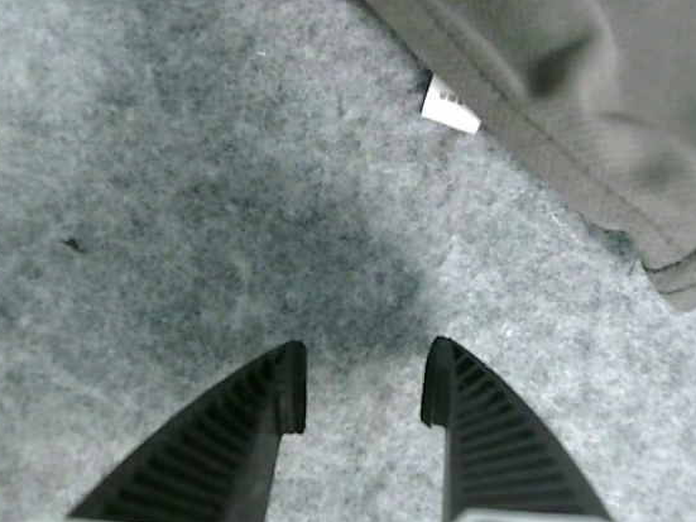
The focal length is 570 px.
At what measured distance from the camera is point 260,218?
133 mm

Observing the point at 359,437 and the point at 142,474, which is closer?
the point at 142,474

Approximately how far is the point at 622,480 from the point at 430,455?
0.046 metres

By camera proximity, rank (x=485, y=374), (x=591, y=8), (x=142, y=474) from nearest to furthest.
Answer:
1. (x=142, y=474)
2. (x=485, y=374)
3. (x=591, y=8)

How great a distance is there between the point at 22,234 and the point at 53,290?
0.014 meters

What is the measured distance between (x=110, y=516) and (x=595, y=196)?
11.6cm

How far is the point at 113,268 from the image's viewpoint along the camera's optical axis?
0.131 meters

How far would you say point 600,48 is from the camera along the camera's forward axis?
13.7cm

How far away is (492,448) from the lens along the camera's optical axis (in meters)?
0.091

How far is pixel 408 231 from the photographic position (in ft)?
0.440

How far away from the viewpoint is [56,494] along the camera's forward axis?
0.420ft

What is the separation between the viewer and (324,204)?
134mm

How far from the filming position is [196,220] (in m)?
0.132

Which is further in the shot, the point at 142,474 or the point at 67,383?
the point at 67,383

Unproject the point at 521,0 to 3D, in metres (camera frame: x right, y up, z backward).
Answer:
(0.042, 0.063, -0.136)

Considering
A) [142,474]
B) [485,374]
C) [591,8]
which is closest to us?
[142,474]

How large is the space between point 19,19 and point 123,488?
0.111 m

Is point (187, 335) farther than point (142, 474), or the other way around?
point (187, 335)

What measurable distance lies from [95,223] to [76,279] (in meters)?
0.013

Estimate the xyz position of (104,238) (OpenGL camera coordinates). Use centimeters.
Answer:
(-5.5, 0.5, -13.1)

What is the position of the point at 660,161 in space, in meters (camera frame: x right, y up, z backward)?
(0.076, 0.024, -0.135)

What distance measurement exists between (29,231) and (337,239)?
0.225 ft

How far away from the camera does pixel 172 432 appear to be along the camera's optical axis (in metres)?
0.091
